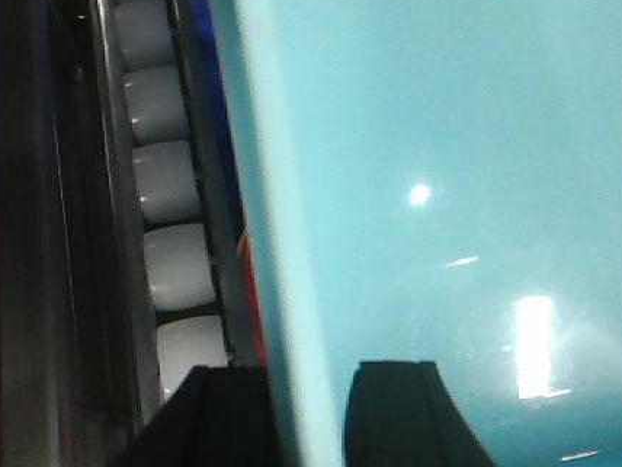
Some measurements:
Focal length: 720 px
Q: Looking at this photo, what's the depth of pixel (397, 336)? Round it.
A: 21 centimeters
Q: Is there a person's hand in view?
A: No, there isn't one.
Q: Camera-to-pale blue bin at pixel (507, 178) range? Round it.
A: 21 centimeters
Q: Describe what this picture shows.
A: A close view of a shiny light blue container with its rim between two dark gripper fingers, next to a dark rail holding a row of pale rollers.
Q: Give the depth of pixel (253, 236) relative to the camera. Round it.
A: 10 centimeters
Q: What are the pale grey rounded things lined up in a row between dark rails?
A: Small rollers
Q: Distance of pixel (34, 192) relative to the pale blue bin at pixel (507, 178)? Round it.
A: 17 centimeters
